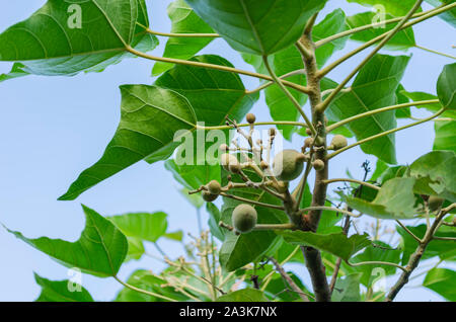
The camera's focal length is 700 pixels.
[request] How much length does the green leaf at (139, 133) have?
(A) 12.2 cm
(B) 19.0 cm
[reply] (B) 19.0 cm
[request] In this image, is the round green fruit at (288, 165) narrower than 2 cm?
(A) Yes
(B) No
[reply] (B) No
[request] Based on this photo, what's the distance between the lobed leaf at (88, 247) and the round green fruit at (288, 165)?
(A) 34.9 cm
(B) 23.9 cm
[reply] (A) 34.9 cm
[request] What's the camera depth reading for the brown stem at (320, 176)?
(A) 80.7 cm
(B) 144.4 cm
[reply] (A) 80.7 cm
